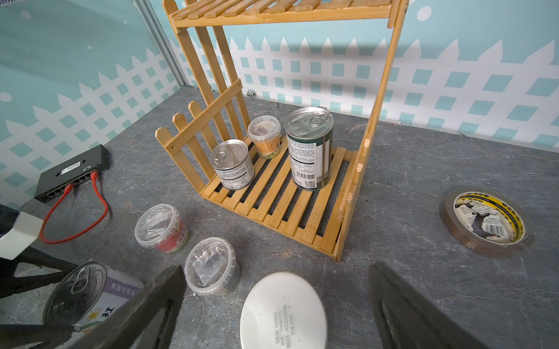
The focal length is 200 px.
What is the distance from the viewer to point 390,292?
0.264ft

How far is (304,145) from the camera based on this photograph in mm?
295

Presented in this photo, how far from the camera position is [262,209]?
1.202ft

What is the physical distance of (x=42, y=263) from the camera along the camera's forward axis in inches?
10.30

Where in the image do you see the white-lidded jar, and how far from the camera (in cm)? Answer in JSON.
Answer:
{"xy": [284, 311], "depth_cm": 19.5}

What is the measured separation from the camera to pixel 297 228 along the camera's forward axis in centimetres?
33.6

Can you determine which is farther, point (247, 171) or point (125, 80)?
point (125, 80)

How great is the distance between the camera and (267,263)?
324 millimetres

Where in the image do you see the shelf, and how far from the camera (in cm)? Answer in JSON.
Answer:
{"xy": [272, 193], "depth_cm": 38.6}

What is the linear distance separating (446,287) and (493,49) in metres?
0.40

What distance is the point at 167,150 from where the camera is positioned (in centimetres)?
32.1

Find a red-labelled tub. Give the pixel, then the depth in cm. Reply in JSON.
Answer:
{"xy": [160, 227], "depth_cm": 32.8}

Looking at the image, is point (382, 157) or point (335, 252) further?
point (382, 157)

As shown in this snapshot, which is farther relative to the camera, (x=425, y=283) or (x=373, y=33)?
(x=373, y=33)

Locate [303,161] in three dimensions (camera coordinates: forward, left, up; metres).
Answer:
(0.322, -0.046, 0.011)

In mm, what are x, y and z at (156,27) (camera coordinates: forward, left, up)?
(699, 424, 473)

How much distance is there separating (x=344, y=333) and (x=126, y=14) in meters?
0.96

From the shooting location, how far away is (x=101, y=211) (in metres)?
0.45

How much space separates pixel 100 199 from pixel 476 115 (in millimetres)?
878

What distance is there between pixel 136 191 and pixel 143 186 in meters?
0.02
